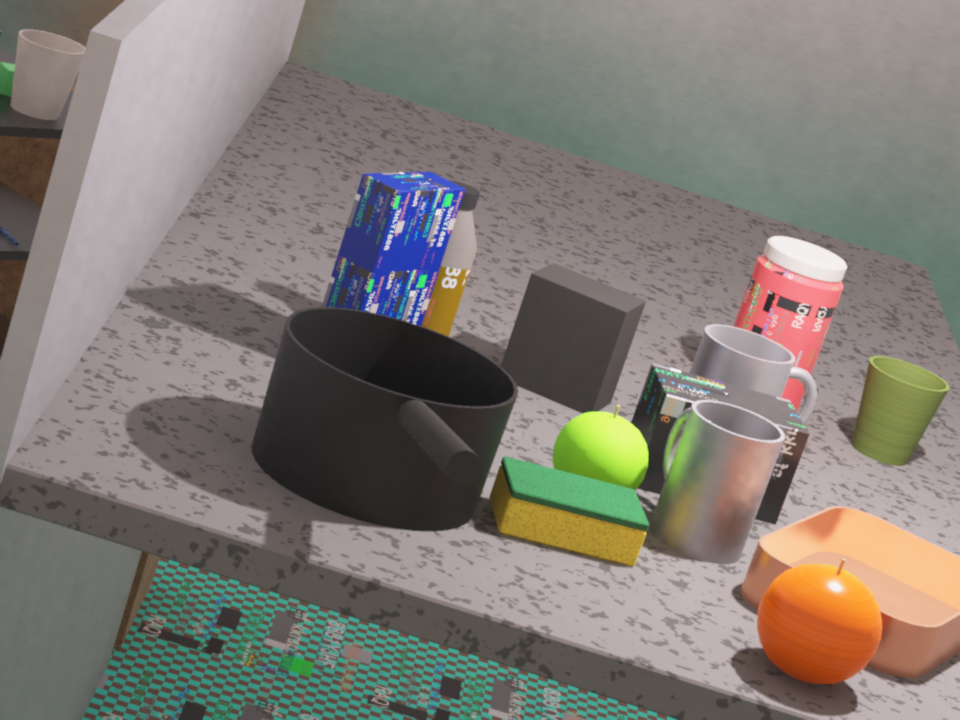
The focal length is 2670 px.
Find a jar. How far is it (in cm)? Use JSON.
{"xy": [793, 301], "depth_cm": 231.7}
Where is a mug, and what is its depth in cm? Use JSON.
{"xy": [714, 480], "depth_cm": 193.5}
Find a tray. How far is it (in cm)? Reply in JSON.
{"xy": [890, 573], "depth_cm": 204.1}
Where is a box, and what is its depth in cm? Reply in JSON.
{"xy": [394, 244], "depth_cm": 205.5}
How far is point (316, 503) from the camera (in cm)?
182.1
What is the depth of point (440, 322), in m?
2.162
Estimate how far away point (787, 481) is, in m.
2.069
